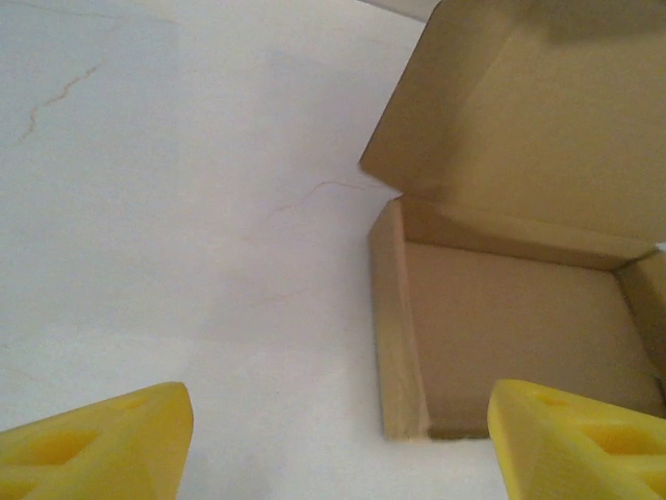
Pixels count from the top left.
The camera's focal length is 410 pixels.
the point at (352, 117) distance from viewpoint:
40.0 cm
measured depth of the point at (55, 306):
24.4 cm
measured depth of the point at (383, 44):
47.4 cm
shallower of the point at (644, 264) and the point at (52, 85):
the point at (52, 85)
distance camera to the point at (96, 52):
34.1 cm
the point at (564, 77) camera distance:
22.3 cm
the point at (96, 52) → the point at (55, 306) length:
22.5 cm
